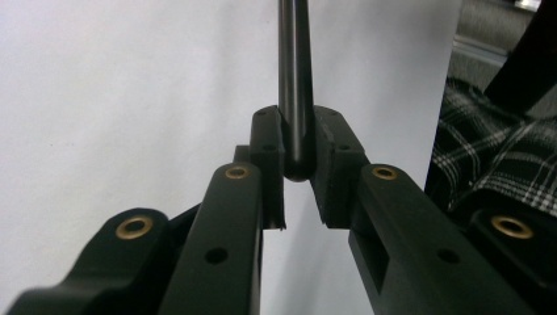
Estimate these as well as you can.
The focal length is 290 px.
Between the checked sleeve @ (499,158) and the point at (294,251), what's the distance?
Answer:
178mm
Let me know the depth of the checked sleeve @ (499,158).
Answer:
217mm
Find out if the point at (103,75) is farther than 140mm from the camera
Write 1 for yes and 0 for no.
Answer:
1
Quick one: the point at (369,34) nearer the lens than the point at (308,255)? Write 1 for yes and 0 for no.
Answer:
0
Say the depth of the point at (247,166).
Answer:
84mm
